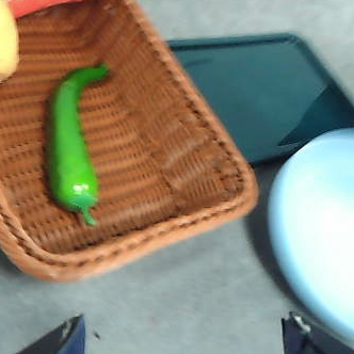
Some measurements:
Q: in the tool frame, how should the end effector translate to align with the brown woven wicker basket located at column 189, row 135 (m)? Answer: 0.003 meters to the right; 0.008 meters up
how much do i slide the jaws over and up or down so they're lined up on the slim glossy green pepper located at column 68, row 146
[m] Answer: 0.083 meters to the left; 0.008 meters up
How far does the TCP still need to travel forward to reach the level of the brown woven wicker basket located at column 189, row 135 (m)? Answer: 0.278 meters
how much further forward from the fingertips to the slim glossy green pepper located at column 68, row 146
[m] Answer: 0.227 meters
